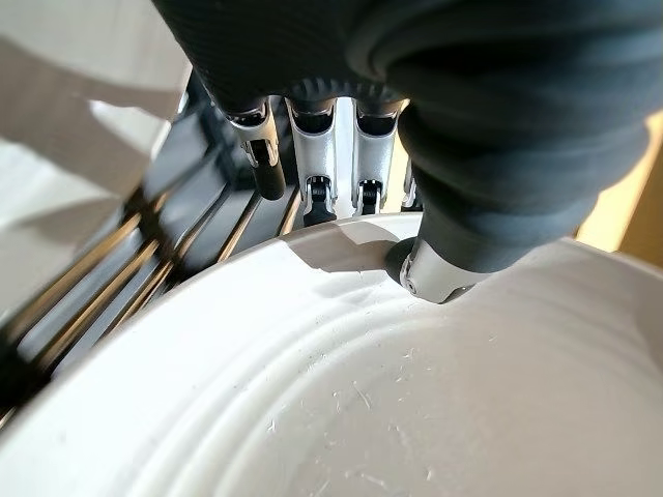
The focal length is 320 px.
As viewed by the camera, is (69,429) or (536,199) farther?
(69,429)

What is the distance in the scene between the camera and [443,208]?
0.228ft

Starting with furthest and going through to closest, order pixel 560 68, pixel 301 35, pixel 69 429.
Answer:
pixel 69 429 → pixel 301 35 → pixel 560 68

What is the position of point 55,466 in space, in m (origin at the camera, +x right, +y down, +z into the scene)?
(-0.096, 0.068, 0.109)

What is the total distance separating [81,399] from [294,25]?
137 millimetres

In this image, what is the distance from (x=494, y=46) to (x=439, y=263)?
0.055 m

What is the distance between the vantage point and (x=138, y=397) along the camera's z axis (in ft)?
0.414

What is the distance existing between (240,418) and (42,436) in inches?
2.47

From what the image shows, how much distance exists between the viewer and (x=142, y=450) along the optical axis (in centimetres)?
13.2

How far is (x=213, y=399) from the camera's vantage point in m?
0.121

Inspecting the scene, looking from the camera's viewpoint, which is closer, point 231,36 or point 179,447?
point 231,36

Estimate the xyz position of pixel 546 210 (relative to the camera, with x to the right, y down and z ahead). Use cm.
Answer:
(4.1, -1.1, 6.3)

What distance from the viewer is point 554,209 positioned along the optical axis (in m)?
0.064

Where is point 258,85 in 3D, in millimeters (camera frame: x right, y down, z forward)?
(-22, -51, 91)

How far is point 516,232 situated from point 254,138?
0.113 metres

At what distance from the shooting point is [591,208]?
0.073 metres

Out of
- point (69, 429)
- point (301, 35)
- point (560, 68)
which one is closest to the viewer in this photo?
point (560, 68)

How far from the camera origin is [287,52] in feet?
0.236

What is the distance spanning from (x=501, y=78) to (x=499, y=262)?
0.149 feet

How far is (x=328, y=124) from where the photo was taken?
13.8cm

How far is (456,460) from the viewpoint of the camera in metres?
0.130

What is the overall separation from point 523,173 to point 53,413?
15.1cm

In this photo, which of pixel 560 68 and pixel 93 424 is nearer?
pixel 560 68
